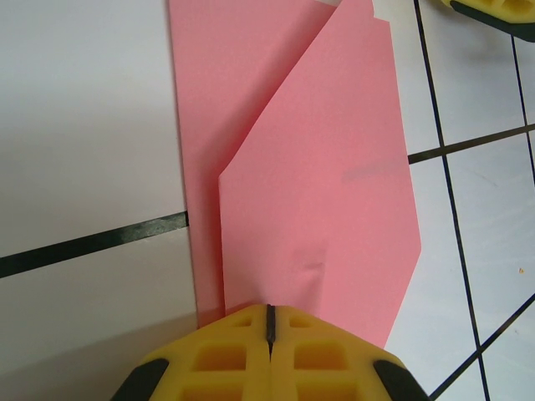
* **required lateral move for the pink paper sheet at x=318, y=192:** right
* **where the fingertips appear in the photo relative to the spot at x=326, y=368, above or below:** above
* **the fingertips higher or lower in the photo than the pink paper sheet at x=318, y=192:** lower
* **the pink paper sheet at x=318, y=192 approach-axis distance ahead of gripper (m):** 0.032
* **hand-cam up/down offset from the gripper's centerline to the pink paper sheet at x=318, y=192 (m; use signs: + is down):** -0.026
